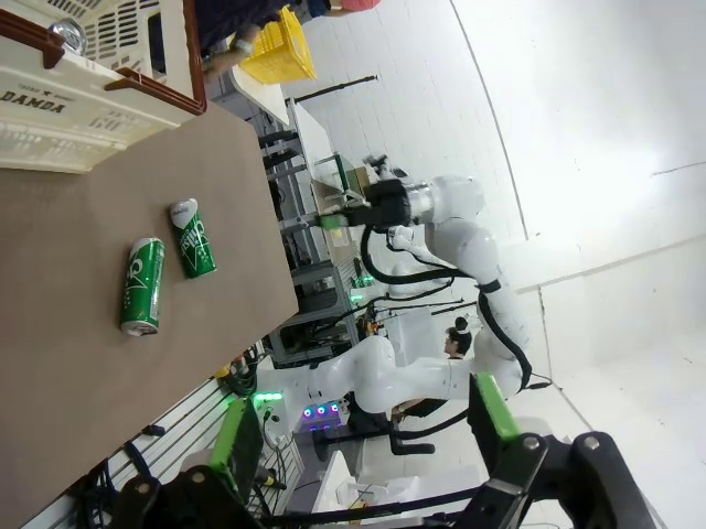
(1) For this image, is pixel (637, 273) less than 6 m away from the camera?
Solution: Yes.
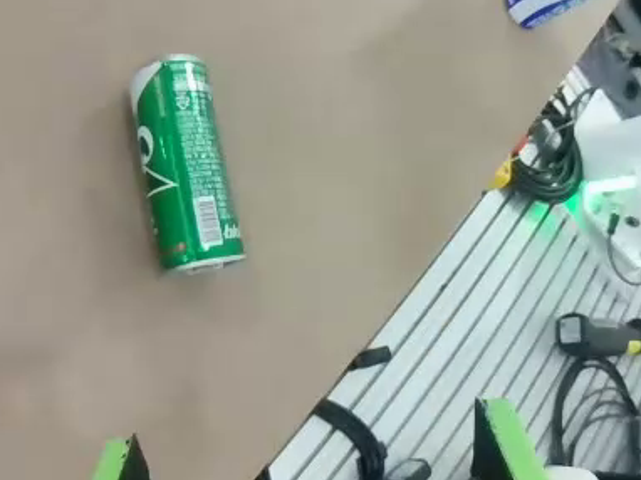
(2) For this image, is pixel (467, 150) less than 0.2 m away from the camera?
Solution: No.
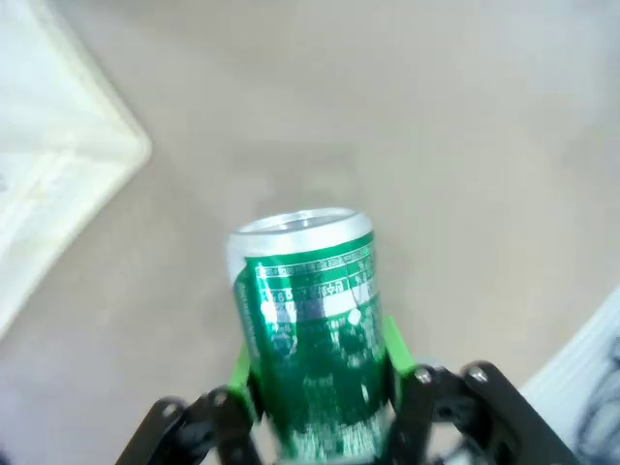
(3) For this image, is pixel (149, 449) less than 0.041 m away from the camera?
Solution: No.
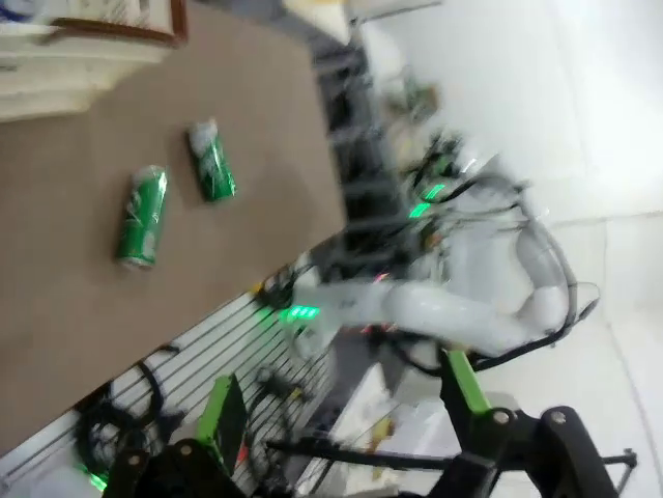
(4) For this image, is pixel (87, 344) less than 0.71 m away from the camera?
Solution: Yes.
